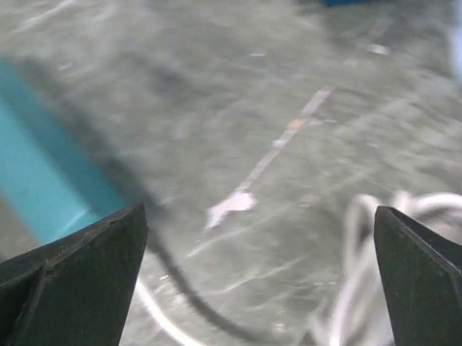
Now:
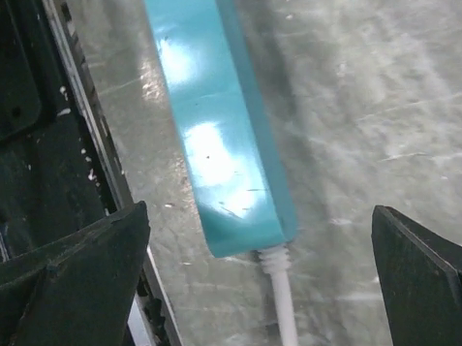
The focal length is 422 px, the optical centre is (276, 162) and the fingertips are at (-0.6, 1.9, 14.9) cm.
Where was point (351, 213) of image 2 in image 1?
[170, 191]
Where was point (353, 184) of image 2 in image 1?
[162, 170]
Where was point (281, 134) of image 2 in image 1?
[97, 161]
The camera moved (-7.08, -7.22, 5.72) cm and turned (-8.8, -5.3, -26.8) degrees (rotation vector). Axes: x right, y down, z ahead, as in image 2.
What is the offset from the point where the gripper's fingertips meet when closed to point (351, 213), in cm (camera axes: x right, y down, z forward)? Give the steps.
Match in image 1: (170, 191)
Lens distortion: small
With the camera's turn undone = (170, 191) rotated by (8.8, 5.3, 26.8) degrees = (222, 87)
Parallax in x = 222 - 351 = -129 px
Pixels from centre = 222 - 276 = -54 px
Depth = (focal length * move right - pixels from centre * move ahead) / parallax = (422 * (-7.08) - (-54) * 5.72) / (-129) = (-2987.76 - (-308.88)) / (-129) = -2678.88 / (-129) = 20.8 cm
Right of the camera = (x - centre x) * depth / focal length = (351 - 276) * 20.8 / 422 = 3.7 cm
Down from the camera = (y - centre y) * depth / focal length = (213 - 162) * 20.8 / 422 = 2.5 cm
From the fingertips = (right, down, depth) - fingertips = (3.7, 2.5, 20.8) - (-0.6, 1.9, 14.9) = (4.3, 0.6, 5.9) cm
If I closed now, would that point be between the fingertips? no
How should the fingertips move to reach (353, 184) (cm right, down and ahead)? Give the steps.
Match in image 1: (162, 170)
Lens distortion: small
With the camera's turn undone = (162, 170) rotated by (8.8, 5.3, 26.8) degrees = (224, 64)
Parallax in x = 224 - 353 = -129 px
Pixels from centre = 224 - 276 = -52 px
Depth = (focal length * move right - pixels from centre * move ahead) / parallax = (422 * (-7.08) - (-52) * 5.72) / (-129) = (-2987.76 - (-297.44)) / (-129) = -2690.32 / (-129) = 20.9 cm
Right of the camera = (x - centre x) * depth / focal length = (353 - 276) * 20.9 / 422 = 3.8 cm
Down from the camera = (y - centre y) * depth / focal length = (184 - 162) * 20.9 / 422 = 1.1 cm
From the fingertips = (right, down, depth) - fingertips = (3.8, 1.1, 20.9) - (-0.6, 1.9, 14.9) = (4.4, -0.8, 6.0) cm
If I closed now, would that point be between the fingertips? no
